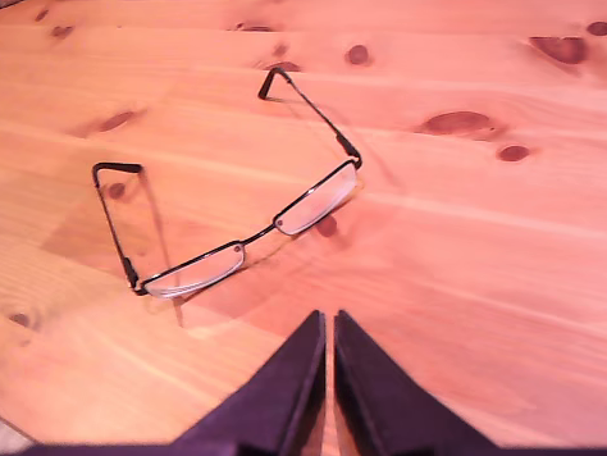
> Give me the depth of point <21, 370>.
Close to 309 mm.
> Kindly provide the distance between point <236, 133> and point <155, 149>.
Roughly 61 mm in a straight line.
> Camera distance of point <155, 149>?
Depth: 402 mm.
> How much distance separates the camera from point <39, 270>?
That's 358 mm.
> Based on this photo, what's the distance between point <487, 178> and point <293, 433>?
They're about 231 mm apart.
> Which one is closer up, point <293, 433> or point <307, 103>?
Point <293, 433> is nearer.
